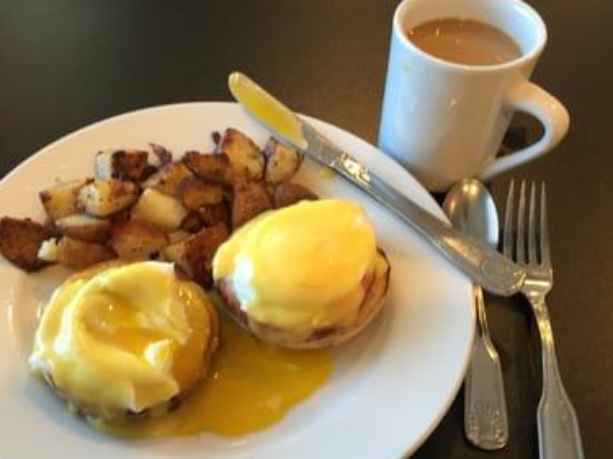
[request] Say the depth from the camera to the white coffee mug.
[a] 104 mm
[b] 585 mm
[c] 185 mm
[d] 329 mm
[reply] b
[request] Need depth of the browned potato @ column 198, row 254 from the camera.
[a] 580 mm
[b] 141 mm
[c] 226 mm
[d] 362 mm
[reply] a
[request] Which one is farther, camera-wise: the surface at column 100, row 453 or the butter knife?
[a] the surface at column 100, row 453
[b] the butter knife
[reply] b
